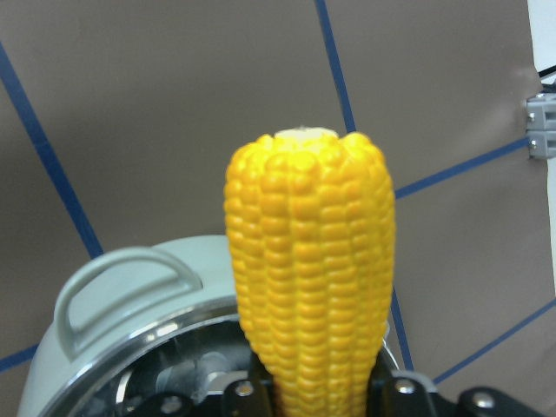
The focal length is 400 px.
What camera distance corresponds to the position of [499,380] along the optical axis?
51.5 centimetres

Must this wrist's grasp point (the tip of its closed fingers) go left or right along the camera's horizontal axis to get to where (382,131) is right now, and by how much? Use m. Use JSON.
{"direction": "right", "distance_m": 0.084}

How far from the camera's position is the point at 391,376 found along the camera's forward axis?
0.119 meters

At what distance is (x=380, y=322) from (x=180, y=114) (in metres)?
0.247

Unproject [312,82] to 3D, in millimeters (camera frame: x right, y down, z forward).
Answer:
(26, -107, 346)

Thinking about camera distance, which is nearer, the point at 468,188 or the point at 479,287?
the point at 468,188

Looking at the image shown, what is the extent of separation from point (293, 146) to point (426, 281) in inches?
15.14

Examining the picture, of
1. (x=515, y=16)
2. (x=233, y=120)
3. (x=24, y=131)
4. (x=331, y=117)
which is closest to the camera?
(x=24, y=131)

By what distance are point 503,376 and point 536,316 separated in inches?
3.49

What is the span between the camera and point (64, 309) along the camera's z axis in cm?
19.3

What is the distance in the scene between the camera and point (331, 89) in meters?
0.353

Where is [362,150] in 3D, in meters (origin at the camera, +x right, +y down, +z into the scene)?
(0.020, -0.014, 0.099)

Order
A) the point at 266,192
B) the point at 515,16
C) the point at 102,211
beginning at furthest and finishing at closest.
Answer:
the point at 515,16 → the point at 102,211 → the point at 266,192

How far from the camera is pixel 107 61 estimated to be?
0.937 feet

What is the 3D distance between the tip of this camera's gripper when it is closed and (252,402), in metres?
0.057

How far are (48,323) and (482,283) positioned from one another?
44.4 centimetres

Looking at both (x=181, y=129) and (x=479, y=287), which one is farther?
(x=479, y=287)

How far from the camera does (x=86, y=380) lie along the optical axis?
0.189 meters

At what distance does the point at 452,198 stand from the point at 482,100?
106 mm

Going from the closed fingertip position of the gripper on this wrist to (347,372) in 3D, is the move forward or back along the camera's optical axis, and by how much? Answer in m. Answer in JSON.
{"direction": "back", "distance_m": 0.045}

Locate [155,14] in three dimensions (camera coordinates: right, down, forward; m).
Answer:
(-0.092, -0.141, 0.291)

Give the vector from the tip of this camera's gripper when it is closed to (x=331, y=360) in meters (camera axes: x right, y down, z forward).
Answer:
(0.002, -0.016, -0.048)

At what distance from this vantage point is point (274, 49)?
1.076ft

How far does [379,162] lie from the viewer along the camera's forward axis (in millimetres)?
100

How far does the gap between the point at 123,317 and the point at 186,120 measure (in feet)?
0.548

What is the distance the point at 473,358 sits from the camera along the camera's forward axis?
1.601 ft

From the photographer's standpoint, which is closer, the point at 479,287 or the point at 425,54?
the point at 425,54
